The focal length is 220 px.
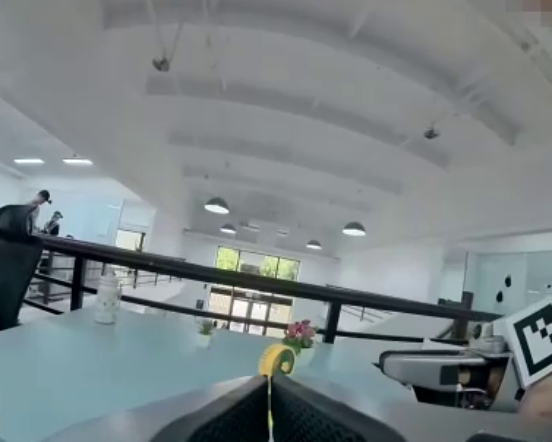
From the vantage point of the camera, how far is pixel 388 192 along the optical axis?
17.205ft

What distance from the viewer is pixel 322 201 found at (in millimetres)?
5944

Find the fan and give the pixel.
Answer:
[278, 359]

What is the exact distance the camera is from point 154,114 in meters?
3.772

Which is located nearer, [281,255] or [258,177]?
[258,177]

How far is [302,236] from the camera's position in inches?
276.83

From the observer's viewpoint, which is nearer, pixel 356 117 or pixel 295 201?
pixel 356 117

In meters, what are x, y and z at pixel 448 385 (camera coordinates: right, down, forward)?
(0.168, 0.145, 0.142)

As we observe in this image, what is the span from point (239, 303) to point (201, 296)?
1.419 m

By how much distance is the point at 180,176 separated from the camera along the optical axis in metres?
5.866

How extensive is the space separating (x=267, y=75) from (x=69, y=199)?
17.932 feet

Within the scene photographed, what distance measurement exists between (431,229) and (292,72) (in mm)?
4087

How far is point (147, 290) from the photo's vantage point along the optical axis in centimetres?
468.3

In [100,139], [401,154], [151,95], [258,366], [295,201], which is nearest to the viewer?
[258,366]

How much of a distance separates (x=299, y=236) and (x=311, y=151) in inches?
120.16

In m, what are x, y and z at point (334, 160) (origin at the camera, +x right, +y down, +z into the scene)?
(1.263, -1.340, 4.822)

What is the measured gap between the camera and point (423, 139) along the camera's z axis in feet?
11.505

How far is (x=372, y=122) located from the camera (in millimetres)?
3520
